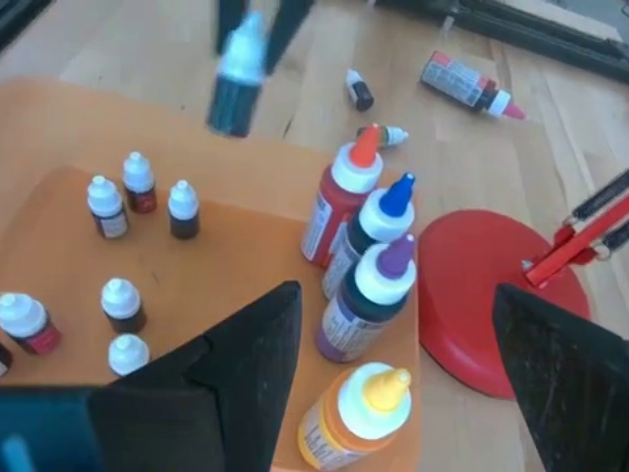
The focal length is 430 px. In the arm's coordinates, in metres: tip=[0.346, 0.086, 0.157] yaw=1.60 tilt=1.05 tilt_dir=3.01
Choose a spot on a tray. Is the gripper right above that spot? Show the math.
Tray: pixel (43, 144)
Spot straight below the gripper: (312, 422)
Offset right in the picture ~ -0.190 m
Offset up in the picture ~ 0.170 m
Picture right, in the arm's axes = (cos(yaw), sin(yaw)) = (cos(1.60), sin(1.60)) = (-0.029, 1.000)
Picture up, in the arm's axes = (-sin(yaw), cos(yaw)) = (-1.000, -0.029)
Move = offset right * picture right + offset up * picture up = -0.190 * (-0.029, 1.000) + 0.170 * (-1.000, -0.029) = (-0.164, -0.195) m
Goal = tip + move = (0.346, 0.086) + (-0.164, -0.195) = (0.182, -0.109) m
Distance to move = sqrt((-0.164)**2 + (-0.195)**2) = 0.255 m
Lined up (within 0.02 m)? 0.255 >= 0.02, so no
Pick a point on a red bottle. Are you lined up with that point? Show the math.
Red bottle: pixel (463, 80)
Spot straight below the gripper: (312, 422)
Offset right in the picture ~ 0.140 m
Offset up in the picture ~ 0.355 m
Picture right, in the arm's axes = (cos(yaw), sin(yaw)) = (cos(1.60), sin(1.60)) = (-0.029, 1.000)
Picture up, in the arm's axes = (-sin(yaw), cos(yaw)) = (-1.000, -0.029)
Move = offset right * picture right + offset up * picture up = 0.140 * (-0.029, 1.000) + 0.355 * (-1.000, -0.029) = (-0.359, 0.130) m
Goal = tip + move = (0.346, 0.086) + (-0.359, 0.130) = (-0.013, 0.216) m
Distance to move = sqrt((-0.359)**2 + 0.130**2) = 0.382 m
Lined up (within 0.02 m)? 0.382 >= 0.02, so no
